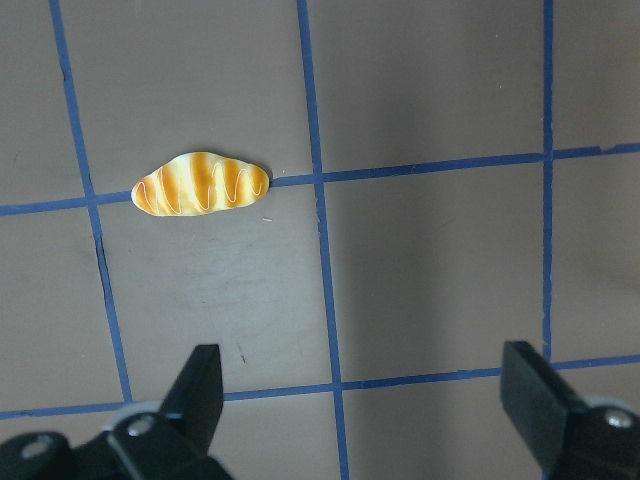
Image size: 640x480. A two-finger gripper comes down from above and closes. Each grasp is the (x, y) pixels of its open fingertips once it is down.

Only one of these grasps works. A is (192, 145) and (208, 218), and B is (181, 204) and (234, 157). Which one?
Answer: A

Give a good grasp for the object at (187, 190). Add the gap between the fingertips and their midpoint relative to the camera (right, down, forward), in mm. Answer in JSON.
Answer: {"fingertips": [[199, 141], [207, 222]], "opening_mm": 83, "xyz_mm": [-128, -57, 482]}

